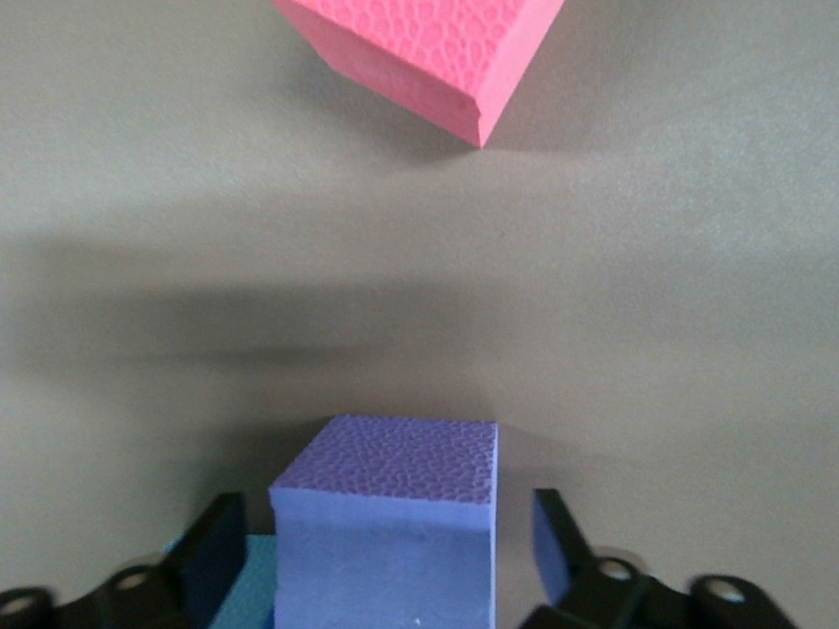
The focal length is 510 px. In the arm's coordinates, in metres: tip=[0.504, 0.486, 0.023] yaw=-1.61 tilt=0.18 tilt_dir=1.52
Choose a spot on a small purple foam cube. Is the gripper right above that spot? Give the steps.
Small purple foam cube: at (383, 505)
Where the gripper would land: (389, 501)
Offset right in the picture ≈ 0.007 m
Offset up in the picture ≈ 0.017 m
Picture right, in the arm's axes = (cos(yaw), sin(yaw)) = (cos(-1.61), sin(-1.61)) = (-0.039, -0.999)
Picture up, in the arm's axes = (-sin(yaw), cos(yaw)) = (0.999, -0.039)
Move = offset right × picture right + offset up × picture up = 0.007 × (-0.039, -0.999) + 0.017 × (0.999, -0.039) = (0.017, -0.008) m
New position = tip + move = (0.504, 0.486) + (0.017, -0.008) = (0.521, 0.478) m
Length of the move = √(0.017² + (-0.008)²) = 0.019 m
Lined up (within 0.02 m)? 0.019 < 0.02, so yes
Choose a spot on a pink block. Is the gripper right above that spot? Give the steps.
Pink block: at (450, 59)
Where the gripper would land: (389, 501)
Offset right in the picture ≈ 0.024 m
Offset up in the picture ≈ 0.121 m
Picture right, in the arm's axes = (cos(yaw), sin(yaw)) = (cos(-1.61), sin(-1.61)) = (-0.039, -0.999)
Picture up, in the arm's axes = (-sin(yaw), cos(yaw)) = (0.999, -0.039)
Move = offset right × picture right + offset up × picture up = 0.024 × (-0.039, -0.999) + 0.121 × (0.999, -0.039) = (0.120, -0.029) m
New position = tip + move = (0.504, 0.486) + (0.120, -0.029) = (0.624, 0.457) m
Length of the move = √(0.120² + (-0.029)²) = 0.123 m
Lined up (within 0.02 m)? 0.123 ≥ 0.02, so no
